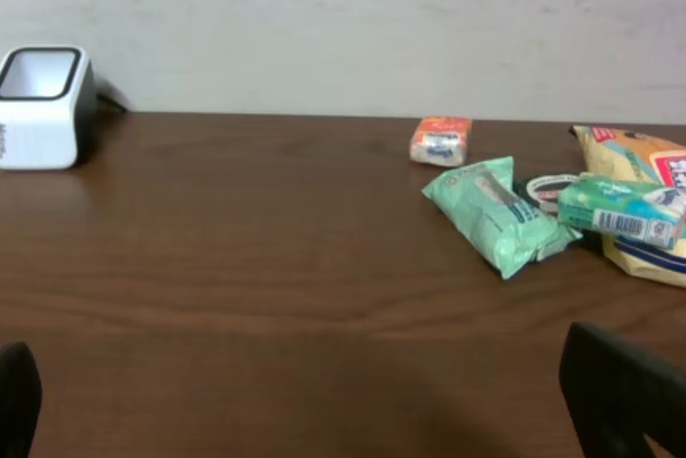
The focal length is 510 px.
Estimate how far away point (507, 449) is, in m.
0.257
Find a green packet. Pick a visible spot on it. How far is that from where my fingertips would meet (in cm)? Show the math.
Where the fingertips would meet: pixel (287, 381), depth: about 9.5 cm
Green packet: pixel (511, 232), depth: about 36.5 cm
Forward = object depth - fingertip depth = 36.5 - 9.5 = 27.0 cm
Right of the fingertips: about 16.0 cm
Down from the fingertips: about -0.7 cm
Straight-line distance = sqrt(forward^2 + right^2 + down^2) = sqrt(27.0^2 + 16.0^2 + (-0.7)^2) = 31.4 cm
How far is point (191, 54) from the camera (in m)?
0.581
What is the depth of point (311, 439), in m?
0.260
